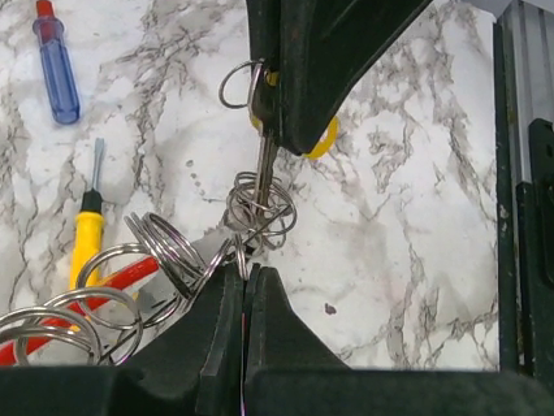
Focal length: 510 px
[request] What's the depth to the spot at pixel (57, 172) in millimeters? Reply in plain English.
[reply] The picture puts the spot at pixel (57, 172) at a depth of 365 mm.
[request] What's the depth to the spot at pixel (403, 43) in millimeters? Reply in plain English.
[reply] The picture puts the spot at pixel (403, 43) at a depth of 555 mm.
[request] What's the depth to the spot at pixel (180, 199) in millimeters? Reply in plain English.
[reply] The picture puts the spot at pixel (180, 199) at a depth of 381 mm.
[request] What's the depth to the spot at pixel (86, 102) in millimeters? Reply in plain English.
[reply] The picture puts the spot at pixel (86, 102) at a depth of 403 mm.
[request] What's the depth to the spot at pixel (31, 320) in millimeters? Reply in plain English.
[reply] The picture puts the spot at pixel (31, 320) at a depth of 306 mm.
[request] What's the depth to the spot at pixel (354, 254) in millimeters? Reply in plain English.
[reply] The picture puts the spot at pixel (354, 254) at a depth of 399 mm.
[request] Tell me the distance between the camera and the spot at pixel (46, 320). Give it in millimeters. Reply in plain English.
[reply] The z-distance from the camera to the spot at pixel (46, 320) is 313 mm.
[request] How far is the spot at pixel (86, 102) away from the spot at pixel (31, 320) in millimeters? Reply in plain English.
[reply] In the real scene, the spot at pixel (86, 102) and the spot at pixel (31, 320) are separated by 181 mm, point to point.
